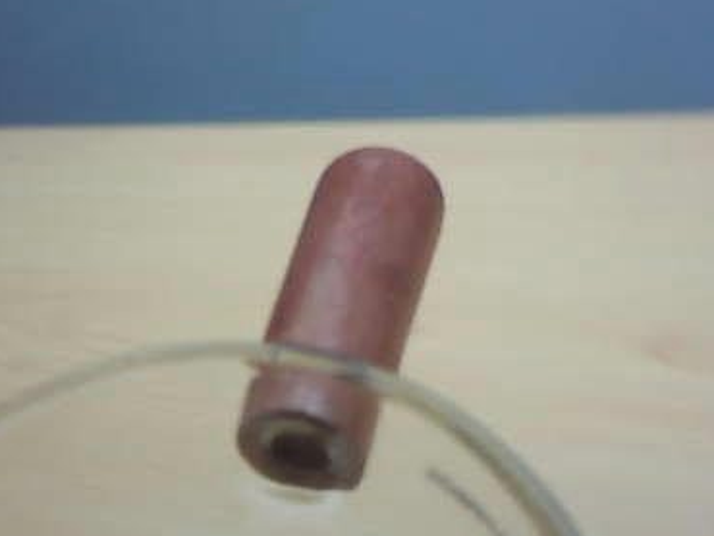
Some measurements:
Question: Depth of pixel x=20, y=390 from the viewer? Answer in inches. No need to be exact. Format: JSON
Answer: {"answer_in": 14}

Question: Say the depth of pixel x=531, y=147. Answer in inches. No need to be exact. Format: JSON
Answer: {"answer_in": 18}

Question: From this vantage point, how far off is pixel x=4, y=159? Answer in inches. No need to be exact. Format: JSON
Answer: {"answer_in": 22}

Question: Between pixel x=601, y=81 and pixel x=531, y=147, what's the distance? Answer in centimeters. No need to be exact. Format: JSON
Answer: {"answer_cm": 12}

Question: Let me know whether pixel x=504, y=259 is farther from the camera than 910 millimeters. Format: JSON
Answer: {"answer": false}

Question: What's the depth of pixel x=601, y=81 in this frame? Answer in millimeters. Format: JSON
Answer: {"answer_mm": 552}

